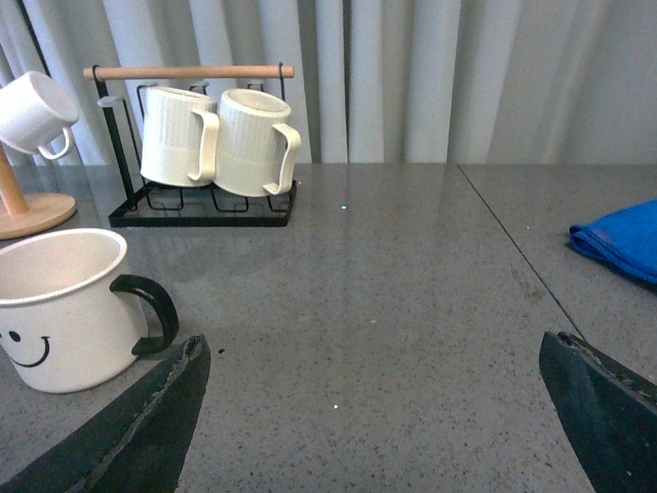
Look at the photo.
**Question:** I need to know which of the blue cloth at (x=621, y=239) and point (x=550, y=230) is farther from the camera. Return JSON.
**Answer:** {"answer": "point (x=550, y=230)"}

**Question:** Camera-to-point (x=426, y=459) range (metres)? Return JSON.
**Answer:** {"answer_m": 0.240}

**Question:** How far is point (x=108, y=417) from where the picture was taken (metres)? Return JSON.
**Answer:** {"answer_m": 0.069}

